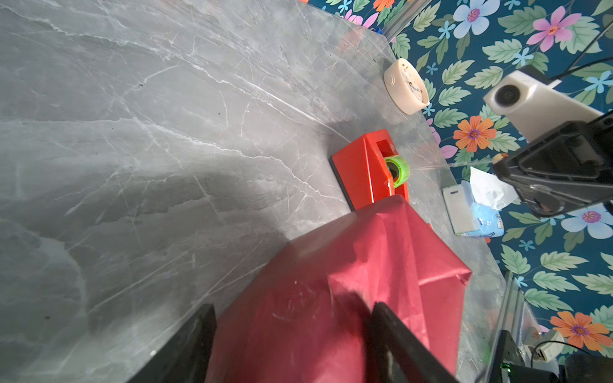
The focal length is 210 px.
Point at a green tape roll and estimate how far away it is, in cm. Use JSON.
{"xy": [397, 164], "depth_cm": 26.8}
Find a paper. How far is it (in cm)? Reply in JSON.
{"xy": [495, 193], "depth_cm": 48.8}
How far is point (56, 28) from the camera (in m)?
0.17
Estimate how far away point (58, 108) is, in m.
0.16
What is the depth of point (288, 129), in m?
0.28
